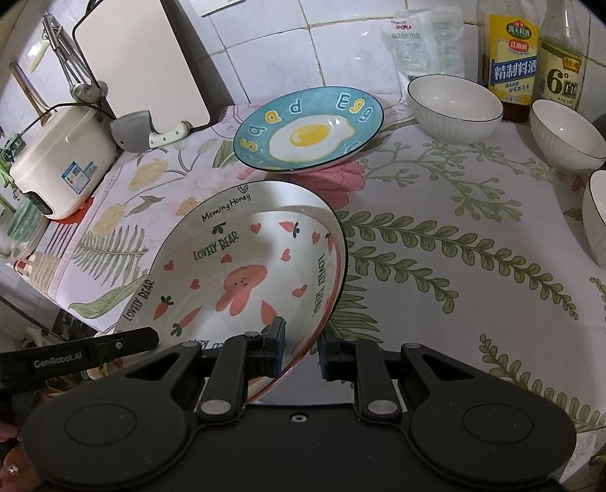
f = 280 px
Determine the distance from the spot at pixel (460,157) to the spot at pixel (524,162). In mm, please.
~90 millimetres
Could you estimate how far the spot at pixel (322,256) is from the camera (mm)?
It's 173 millimetres away.
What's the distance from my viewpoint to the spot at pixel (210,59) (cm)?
Approximately 38 centimetres.
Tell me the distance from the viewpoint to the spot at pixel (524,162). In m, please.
Somewhere near 0.24 metres.
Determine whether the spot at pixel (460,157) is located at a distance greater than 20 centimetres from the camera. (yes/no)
Yes
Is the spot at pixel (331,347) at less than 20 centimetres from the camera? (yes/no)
Yes
